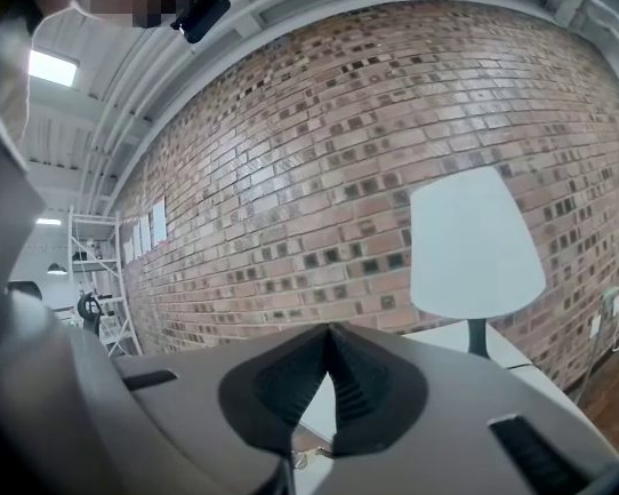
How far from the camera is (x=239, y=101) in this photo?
675 mm

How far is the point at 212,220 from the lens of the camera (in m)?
0.733

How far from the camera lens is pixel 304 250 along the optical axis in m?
0.568

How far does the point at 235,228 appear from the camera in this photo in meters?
0.678

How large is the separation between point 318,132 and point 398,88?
33.2 cm

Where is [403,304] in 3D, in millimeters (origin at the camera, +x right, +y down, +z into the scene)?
(272, 172, 451)

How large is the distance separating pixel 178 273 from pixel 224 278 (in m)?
0.406

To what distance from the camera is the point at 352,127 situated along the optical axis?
48.3cm

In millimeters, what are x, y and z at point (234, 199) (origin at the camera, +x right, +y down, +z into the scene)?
(-312, -194, 677)

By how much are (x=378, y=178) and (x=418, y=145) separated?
0.552 feet

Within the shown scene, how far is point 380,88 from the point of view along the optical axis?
0.432 m

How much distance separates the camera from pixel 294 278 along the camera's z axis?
1.925 feet

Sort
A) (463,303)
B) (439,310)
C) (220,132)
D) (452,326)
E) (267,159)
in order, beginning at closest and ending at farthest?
(463,303), (439,310), (452,326), (267,159), (220,132)

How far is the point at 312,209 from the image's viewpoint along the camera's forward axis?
55.0 cm

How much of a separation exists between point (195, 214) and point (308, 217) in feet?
2.021

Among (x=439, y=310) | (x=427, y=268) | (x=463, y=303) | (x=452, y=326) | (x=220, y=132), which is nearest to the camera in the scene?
(x=463, y=303)

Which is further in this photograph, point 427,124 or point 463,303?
point 427,124

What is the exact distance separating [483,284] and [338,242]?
16.18 inches

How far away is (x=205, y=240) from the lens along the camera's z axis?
76.0 cm

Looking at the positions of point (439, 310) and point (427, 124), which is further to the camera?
point (427, 124)

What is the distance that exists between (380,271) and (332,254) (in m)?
0.154

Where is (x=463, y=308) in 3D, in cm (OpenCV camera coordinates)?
(16.0, 6.8, 13.7)

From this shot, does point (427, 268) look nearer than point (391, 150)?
Yes
